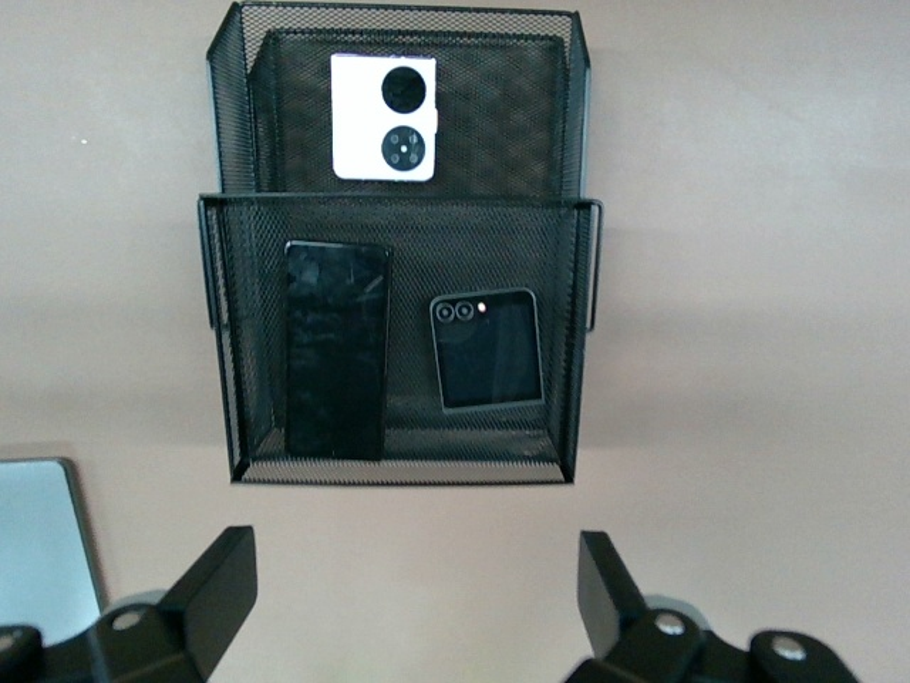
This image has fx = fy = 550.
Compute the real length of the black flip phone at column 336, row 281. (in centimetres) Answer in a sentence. I'd guess 15.3 cm.
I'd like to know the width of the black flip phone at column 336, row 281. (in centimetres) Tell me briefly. roughly 6.7 cm
